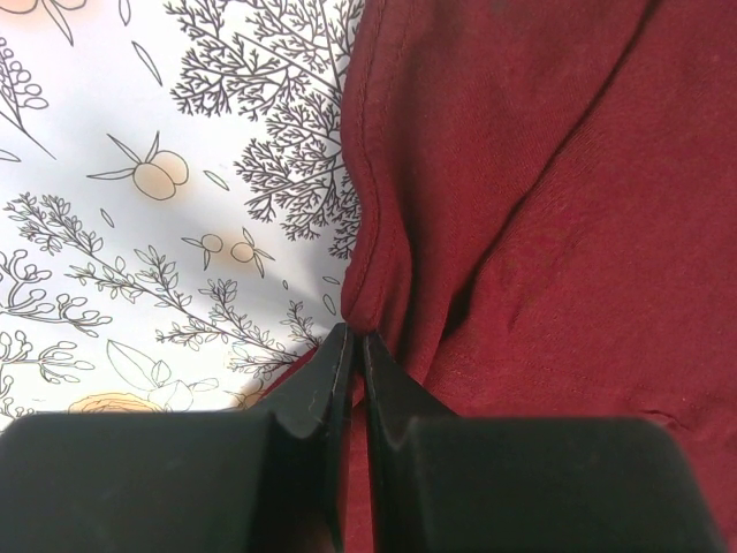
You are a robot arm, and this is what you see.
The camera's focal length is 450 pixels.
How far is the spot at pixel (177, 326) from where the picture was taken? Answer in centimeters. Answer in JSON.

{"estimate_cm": 14.6}

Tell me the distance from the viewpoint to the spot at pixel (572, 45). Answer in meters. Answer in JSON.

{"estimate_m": 0.108}

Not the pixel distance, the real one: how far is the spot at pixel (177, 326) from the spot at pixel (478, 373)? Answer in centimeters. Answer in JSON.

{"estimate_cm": 10.5}

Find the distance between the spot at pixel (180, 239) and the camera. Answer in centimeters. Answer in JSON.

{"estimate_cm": 12.8}

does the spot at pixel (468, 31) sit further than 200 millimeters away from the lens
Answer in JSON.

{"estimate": false}

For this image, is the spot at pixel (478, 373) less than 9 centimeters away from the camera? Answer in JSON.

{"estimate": false}

